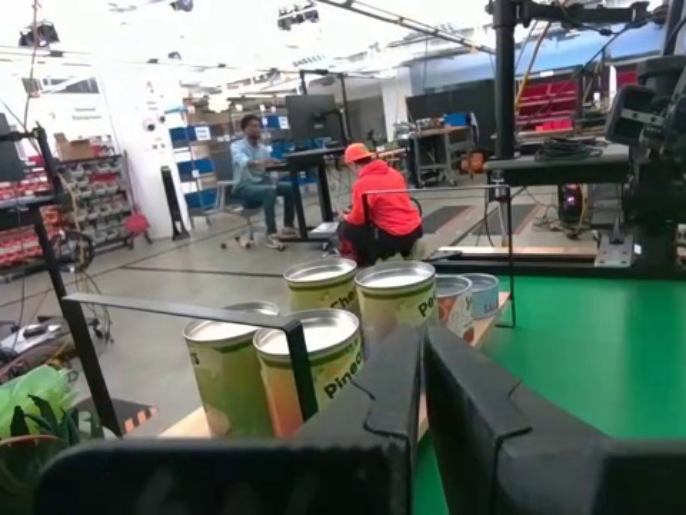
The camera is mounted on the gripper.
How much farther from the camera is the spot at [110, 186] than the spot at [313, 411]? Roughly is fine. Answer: Approx. 5.5 meters.
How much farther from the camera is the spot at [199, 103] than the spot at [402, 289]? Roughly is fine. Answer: Approx. 5.6 meters.
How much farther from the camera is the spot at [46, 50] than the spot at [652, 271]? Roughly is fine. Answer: Approx. 4.5 meters.
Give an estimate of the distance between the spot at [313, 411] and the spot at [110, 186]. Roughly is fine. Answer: Approx. 6.3 meters.
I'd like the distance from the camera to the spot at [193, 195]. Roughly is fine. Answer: Approx. 6.1 meters.
